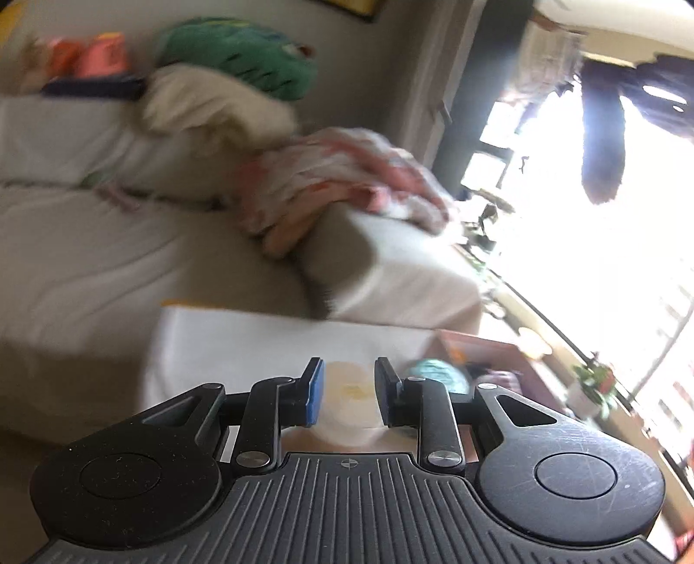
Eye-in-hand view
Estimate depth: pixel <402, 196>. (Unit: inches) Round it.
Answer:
Looks like 25 inches.
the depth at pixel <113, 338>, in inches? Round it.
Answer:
I'd say 15 inches.
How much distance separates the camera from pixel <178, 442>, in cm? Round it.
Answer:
Maybe 6 centimeters.
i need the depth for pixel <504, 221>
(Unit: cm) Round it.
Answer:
205 centimeters.
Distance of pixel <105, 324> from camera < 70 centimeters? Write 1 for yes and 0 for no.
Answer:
1
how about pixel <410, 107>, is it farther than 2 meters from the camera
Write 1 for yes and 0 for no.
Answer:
0
